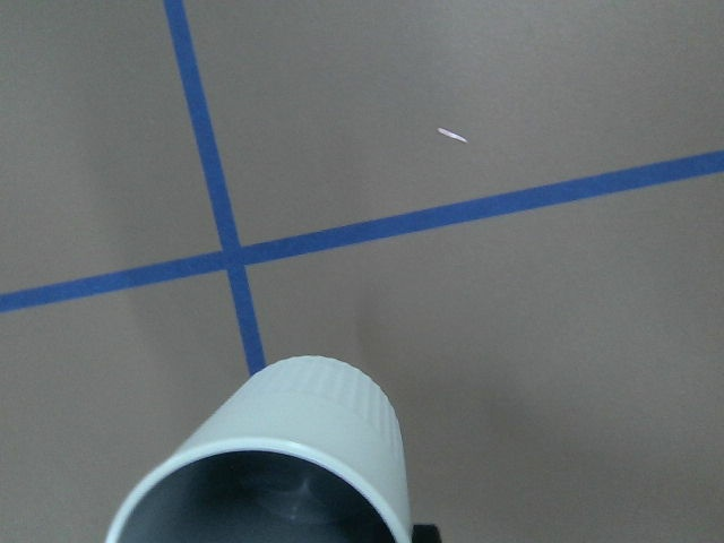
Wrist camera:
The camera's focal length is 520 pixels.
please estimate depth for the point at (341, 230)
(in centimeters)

~26.6 centimeters.

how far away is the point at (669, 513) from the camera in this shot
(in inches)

~10.3 inches.

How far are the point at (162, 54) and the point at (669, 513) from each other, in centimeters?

~34.6 centimeters.

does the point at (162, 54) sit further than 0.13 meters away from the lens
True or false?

True.

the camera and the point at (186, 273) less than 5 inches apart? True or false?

False.

